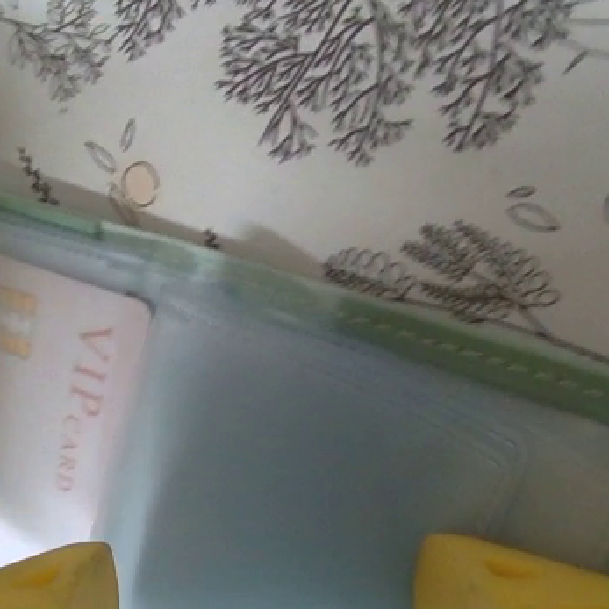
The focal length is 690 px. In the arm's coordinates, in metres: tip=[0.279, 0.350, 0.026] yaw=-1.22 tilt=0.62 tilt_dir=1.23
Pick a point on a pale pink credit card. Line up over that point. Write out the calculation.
Pale pink credit card: pixel (21, 353)
Where the gripper would land: (298, 549)
Gap right in the picture ≈ -0.050 m
Gap up in the picture ≈ 0.027 m
Picture right, in the arm's axes = (cos(yaw), sin(yaw)) = (cos(-1.22), sin(-1.22)) = (0.344, -0.939)
Picture up, in the arm's axes = (-sin(yaw), cos(yaw)) = (0.939, 0.344)
Move = gap right * picture right + gap up * picture up = -0.050 * (0.344, -0.939) + 0.027 * (0.939, 0.344) = (0.008, 0.056) m
Target = tip + move = (0.279, 0.350) + (0.008, 0.056) = (0.287, 0.406) m
Distance to move = sqrt(0.008^2 + 0.056^2) = 0.057 m
Lined up already (within 0.02 m)? 0.057 >= 0.02, so no
